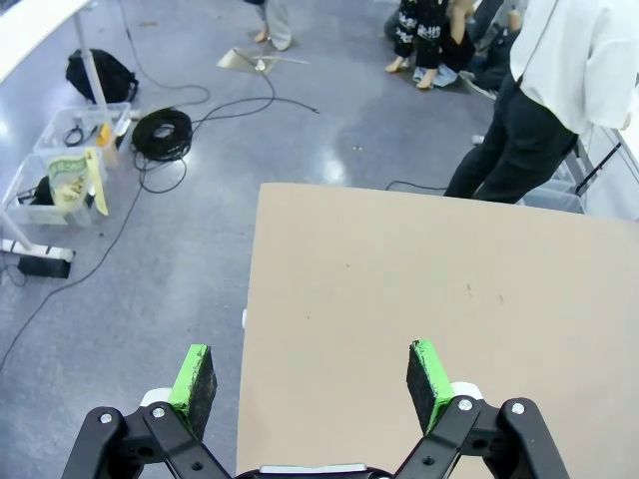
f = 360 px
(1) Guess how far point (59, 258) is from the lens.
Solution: Maybe 1.35 m.
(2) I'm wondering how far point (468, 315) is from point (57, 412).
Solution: 1.47 m
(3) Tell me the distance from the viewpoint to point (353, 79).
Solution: I'd say 2.22 m.
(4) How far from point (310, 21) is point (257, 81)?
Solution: Around 1.03 m.
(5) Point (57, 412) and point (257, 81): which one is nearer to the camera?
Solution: Point (57, 412) sits closer.
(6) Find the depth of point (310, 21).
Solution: Looks like 2.64 m.
